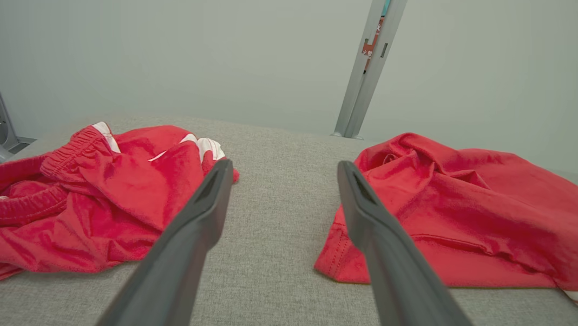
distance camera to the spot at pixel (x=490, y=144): 0.82 meters.
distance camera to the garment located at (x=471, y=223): 0.28 meters.
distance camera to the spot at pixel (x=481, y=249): 0.27 meters.
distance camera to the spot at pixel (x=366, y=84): 0.71 meters.
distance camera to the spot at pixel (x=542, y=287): 0.25 meters.
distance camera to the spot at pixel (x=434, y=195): 0.29 meters.
